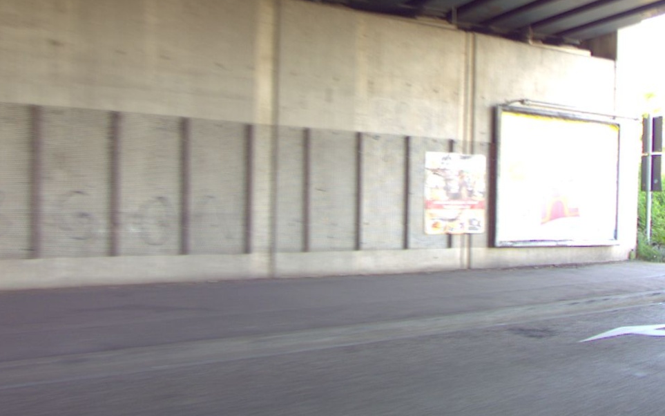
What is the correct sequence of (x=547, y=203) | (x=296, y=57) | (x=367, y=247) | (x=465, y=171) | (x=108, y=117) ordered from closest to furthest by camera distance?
(x=108, y=117) → (x=296, y=57) → (x=367, y=247) → (x=465, y=171) → (x=547, y=203)

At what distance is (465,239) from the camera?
1335cm

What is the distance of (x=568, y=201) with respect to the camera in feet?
48.0

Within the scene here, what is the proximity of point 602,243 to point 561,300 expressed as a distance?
6.29m

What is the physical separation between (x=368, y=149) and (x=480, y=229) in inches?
120

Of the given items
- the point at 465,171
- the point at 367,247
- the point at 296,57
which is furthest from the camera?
the point at 465,171

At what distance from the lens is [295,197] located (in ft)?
37.1

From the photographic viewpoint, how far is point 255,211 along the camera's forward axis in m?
11.0

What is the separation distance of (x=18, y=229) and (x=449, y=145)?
7686mm

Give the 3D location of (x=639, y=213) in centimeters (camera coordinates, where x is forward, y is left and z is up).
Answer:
(1606, -716, -12)

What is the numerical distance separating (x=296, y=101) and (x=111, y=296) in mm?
4393

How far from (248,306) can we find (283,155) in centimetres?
343

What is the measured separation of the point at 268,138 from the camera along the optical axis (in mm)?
11135

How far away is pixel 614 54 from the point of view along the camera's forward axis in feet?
51.1

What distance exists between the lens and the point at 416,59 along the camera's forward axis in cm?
1259

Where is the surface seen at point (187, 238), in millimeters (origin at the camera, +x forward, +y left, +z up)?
(10375, 2199, -436)

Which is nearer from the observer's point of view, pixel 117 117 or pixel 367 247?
pixel 117 117

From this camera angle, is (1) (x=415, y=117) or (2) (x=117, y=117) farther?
(1) (x=415, y=117)

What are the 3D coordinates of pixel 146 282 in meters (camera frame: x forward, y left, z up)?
(9.98, 2.72, -1.04)

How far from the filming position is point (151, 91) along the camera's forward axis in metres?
10.0

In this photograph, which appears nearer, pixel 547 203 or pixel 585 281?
pixel 585 281

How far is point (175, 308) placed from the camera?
8.14 m

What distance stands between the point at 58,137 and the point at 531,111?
9.16 meters
